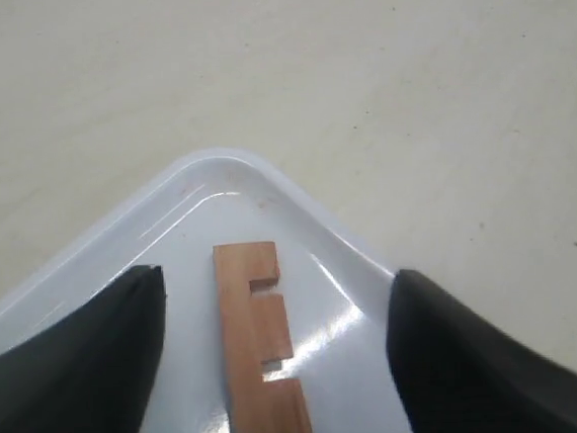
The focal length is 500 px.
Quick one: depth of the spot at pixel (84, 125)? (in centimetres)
22.2 centimetres
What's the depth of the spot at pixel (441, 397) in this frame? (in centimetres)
9.1 centimetres
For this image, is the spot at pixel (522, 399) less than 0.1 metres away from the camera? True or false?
true
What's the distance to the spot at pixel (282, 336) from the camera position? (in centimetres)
18.7 centimetres
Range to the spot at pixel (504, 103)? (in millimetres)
255 millimetres
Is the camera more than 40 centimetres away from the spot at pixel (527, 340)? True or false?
false
